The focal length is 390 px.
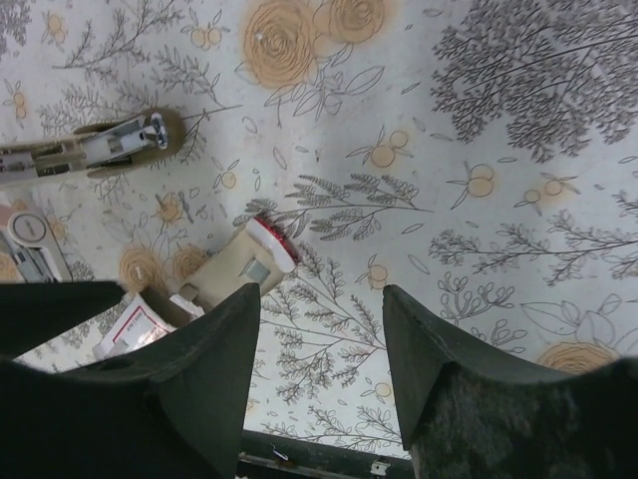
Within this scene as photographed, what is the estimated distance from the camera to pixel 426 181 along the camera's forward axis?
0.614 ft

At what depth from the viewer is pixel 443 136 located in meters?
0.18

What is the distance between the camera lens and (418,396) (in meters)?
0.09

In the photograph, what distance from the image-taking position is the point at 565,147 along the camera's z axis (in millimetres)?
165

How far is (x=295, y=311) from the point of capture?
0.752 ft

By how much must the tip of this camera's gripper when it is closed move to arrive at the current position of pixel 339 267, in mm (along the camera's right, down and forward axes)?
(10, -6, 64)

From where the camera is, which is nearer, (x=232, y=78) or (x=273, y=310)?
(x=232, y=78)

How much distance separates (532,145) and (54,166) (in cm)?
24.8

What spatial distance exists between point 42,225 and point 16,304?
16.1 centimetres

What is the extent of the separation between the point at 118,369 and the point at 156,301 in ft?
0.68

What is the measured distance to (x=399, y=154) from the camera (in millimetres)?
188

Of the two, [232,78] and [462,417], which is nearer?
[462,417]

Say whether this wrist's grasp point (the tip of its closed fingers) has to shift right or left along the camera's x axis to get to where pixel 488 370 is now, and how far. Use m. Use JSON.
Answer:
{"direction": "right", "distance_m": 0.030}

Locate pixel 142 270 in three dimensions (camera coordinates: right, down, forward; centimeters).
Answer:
(-12.2, 1.8, 26.2)

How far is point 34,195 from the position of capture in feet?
0.92

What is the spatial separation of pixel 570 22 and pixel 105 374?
19.6 cm

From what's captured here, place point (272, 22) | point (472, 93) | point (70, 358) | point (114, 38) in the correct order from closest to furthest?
point (472, 93), point (272, 22), point (114, 38), point (70, 358)

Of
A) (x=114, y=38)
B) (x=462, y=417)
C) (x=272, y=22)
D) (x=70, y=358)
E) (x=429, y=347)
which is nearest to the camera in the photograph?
(x=462, y=417)

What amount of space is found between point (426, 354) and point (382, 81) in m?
0.14

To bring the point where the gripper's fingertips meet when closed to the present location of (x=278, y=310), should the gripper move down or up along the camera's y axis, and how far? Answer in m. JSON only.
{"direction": "down", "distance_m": 0.021}

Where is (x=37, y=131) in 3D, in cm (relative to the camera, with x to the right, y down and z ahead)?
(-19.5, -7.7, 26.4)

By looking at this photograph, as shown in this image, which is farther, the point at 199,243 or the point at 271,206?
the point at 199,243

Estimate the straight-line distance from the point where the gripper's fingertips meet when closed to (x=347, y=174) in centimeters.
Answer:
7.5

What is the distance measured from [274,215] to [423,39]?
4.47 inches

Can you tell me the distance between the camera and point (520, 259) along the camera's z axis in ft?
0.59

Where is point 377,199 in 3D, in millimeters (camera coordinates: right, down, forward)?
(28, -23, 197)

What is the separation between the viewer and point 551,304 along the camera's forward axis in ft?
0.59
